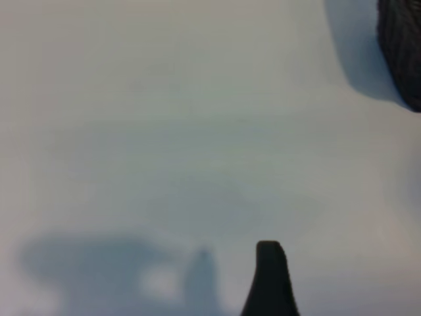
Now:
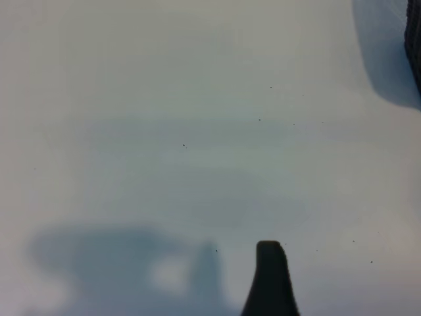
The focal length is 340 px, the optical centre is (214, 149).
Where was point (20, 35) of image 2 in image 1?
out of view
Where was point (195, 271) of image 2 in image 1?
[188, 277]
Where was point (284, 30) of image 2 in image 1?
[260, 30]
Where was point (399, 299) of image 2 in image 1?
[388, 288]
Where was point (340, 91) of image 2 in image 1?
[318, 87]
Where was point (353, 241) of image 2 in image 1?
[341, 234]
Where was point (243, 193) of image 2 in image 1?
[230, 195]
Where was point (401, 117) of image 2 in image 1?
[379, 109]
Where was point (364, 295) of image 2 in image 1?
[355, 287]
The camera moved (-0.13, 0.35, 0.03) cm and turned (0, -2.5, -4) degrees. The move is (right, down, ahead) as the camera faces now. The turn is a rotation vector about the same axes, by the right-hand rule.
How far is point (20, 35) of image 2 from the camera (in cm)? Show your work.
In image 1: out of view, so can't triangulate
Depth by eye: about 38.3 cm
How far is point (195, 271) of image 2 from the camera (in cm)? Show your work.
In image 1: (188, 277)
Lens distortion: small
Without the rotation = (188, 277) rotated by (0, 2.5, 4) degrees = (194, 275)
Shift in y = 275 - 271 = 4 px, too small to triangulate
Depth by eye: about 26.7 cm
